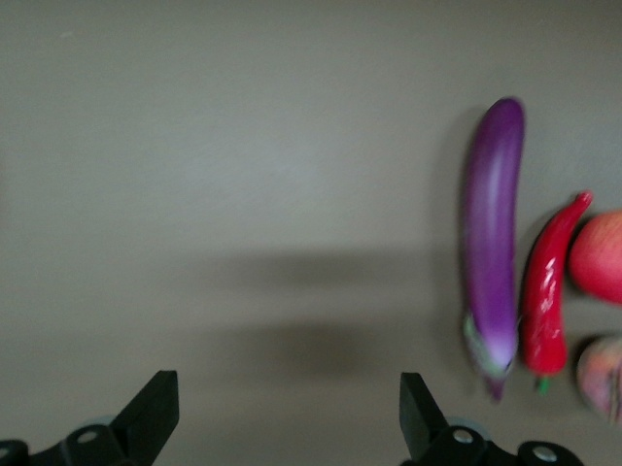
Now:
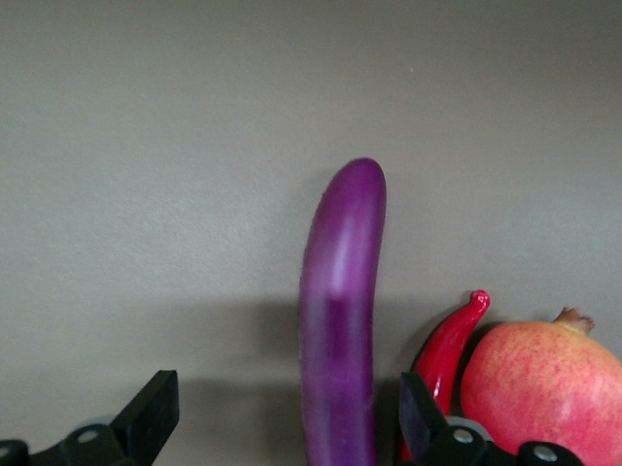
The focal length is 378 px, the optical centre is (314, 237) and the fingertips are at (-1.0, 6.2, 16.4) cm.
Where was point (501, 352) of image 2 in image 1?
[606, 227]
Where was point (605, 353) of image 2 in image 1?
out of view
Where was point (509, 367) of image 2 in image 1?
[612, 235]
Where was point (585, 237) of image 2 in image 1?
out of view
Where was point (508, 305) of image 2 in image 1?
[606, 200]
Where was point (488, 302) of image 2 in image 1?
[591, 198]
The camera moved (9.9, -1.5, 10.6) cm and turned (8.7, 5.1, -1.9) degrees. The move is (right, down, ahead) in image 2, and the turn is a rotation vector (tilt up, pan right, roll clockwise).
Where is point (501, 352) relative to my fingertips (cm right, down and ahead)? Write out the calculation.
Match in image 1: (606, 227)
Lens distortion: small
Without the rotation = (606, 227) rotated by (-8.7, -5.1, 1.9) degrees = (557, 292)
Shift in y = 292 - 352 = -60 px
Pixels from centre = 292 - 237 = 55 px
Depth = (focal length · move down - pixels from centre · move ahead) / shift = (378 · (-1.5) - 55 · 10.6) / (-60) = (-567 - 583) / (-60) = -1150 / (-60) = 19.2 cm
Right of the camera = (x - centre x) · depth / focal length = (501 - 314) · 19.2 / 378 = 9.5 cm
Down from the camera = (y - centre y) · depth / focal length = (352 - 237) · 19.2 / 378 = 5.8 cm
From the fingertips = (right, down, depth) - fingertips = (9.5, 5.8, 19.2) - (-1.0, 6.2, 16.4) = (10.5, -0.4, 2.8) cm
Is that point where the fingertips would close? no
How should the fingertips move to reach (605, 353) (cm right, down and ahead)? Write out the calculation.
Match in image 1: out of view, so can't triangulate
Depth ≈ 18.2 cm
Right of the camera ≈ 14.2 cm
Down from the camera ≈ 5.7 cm
From the fingertips = (right, down, depth) - fingertips = (14.2, 5.7, 18.2) - (-1.0, 6.2, 16.4) = (15.2, -0.5, 1.8) cm
Is that point where the fingertips would close? no
